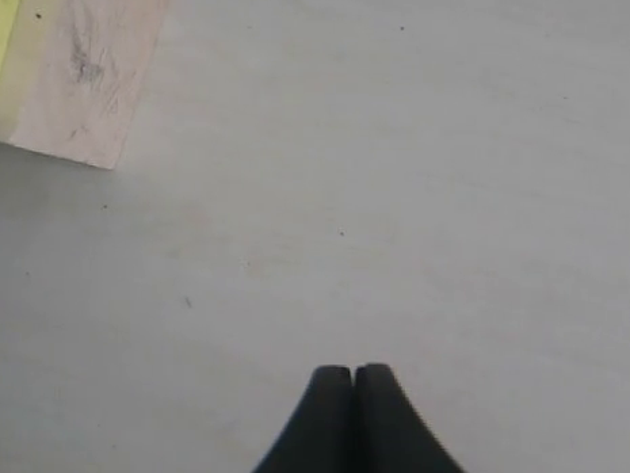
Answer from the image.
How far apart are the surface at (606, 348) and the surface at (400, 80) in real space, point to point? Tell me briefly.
approx 13.3 cm
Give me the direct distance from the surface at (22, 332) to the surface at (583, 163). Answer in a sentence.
The distance is about 23.4 cm.
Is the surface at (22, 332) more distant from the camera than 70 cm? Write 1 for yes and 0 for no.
0
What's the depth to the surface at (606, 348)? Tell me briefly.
25.8 cm from the camera.
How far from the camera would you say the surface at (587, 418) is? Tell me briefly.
Maybe 25.9 cm.
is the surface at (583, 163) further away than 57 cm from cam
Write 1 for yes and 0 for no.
0
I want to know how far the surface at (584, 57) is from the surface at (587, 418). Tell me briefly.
Around 14.1 cm.
